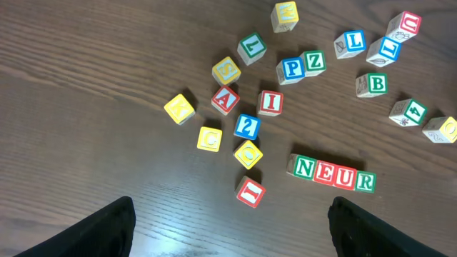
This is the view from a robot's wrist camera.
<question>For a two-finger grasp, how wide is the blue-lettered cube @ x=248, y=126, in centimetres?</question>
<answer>Approximately 3.1 centimetres.</answer>
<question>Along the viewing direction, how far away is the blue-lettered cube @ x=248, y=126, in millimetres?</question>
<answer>318 millimetres from the camera.</answer>
